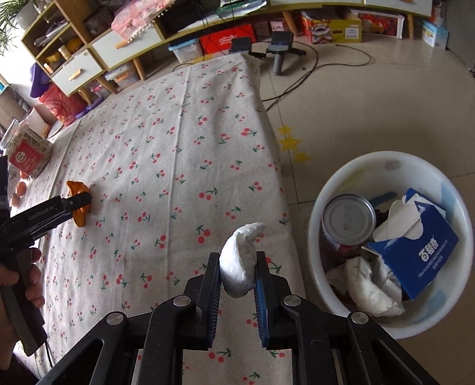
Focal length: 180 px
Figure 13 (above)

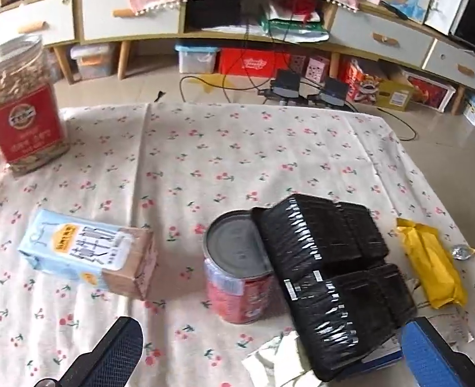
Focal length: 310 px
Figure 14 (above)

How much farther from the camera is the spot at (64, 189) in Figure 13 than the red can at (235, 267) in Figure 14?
5 in

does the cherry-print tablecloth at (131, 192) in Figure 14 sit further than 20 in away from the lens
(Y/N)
N

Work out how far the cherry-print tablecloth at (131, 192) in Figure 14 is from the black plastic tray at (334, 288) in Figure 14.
About 9 in

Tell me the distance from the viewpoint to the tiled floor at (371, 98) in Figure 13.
About 24 in

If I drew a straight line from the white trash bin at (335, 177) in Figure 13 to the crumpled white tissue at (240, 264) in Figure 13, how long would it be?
About 6 in

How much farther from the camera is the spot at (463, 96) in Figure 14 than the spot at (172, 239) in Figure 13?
44 in

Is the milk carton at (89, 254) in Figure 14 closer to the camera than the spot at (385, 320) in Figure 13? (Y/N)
N

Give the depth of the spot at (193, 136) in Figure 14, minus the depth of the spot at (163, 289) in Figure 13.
8 in

